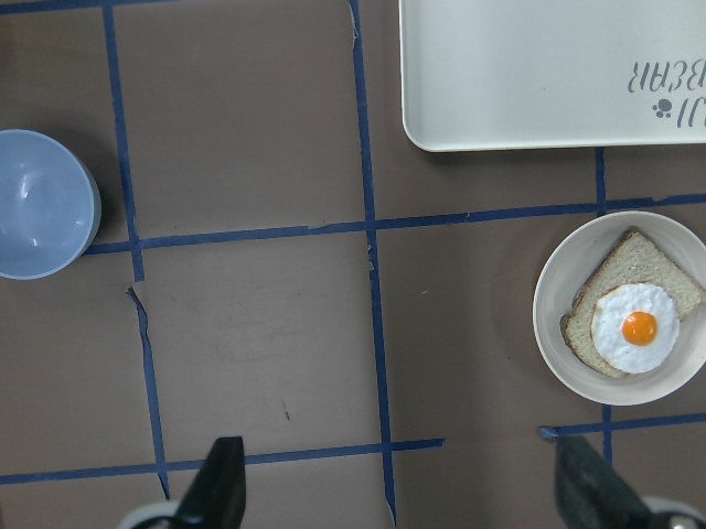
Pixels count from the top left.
[INFO] the plate @ (585, 248) lateral offset from jaws: Right 21.9 centimetres
[INFO] the bread lateral offset from the fingertips: Right 26.3 centimetres
[INFO] jaw tips to the plate @ (585, 248) forward along the tool axis: 37.1 centimetres
